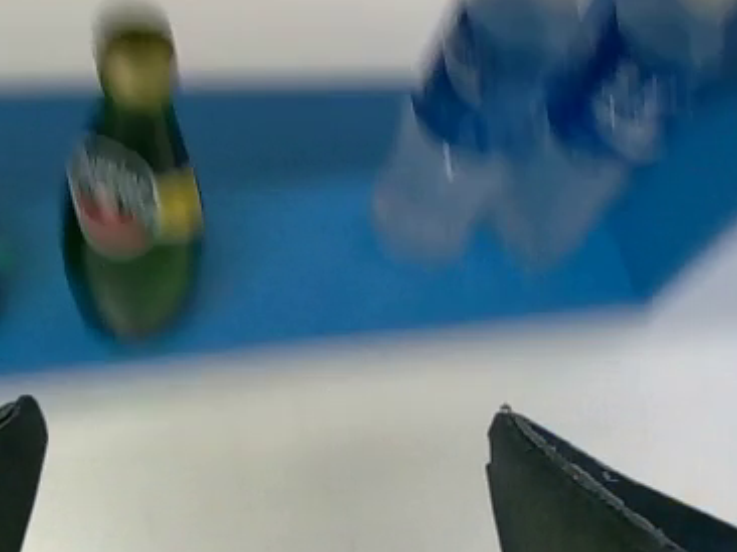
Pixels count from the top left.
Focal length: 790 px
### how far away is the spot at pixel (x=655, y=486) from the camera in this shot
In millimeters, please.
464 mm

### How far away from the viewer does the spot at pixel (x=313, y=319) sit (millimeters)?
454 mm

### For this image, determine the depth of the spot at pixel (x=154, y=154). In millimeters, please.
307 mm

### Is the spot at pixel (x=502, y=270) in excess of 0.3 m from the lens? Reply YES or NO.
YES

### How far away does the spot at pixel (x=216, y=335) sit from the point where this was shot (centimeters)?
43.1 cm

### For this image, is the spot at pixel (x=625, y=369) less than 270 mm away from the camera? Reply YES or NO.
NO

